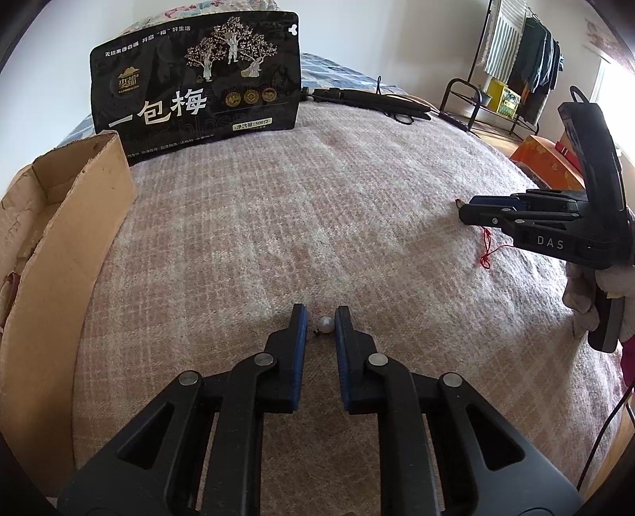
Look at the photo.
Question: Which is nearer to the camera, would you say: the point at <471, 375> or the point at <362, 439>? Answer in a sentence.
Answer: Between the point at <471, 375> and the point at <362, 439>, the one more in the foreground is the point at <362, 439>.

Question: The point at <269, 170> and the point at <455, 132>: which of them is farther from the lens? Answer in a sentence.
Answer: Of the point at <269, 170> and the point at <455, 132>, the more distant from the viewpoint is the point at <455, 132>.

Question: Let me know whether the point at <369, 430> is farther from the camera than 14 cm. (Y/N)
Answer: N

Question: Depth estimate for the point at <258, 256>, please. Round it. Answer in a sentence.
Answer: Judging by eye, the point at <258, 256> is 15 cm from the camera.

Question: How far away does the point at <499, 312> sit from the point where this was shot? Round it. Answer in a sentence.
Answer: Along the camera's viewing axis, the point at <499, 312> is 14 cm out.

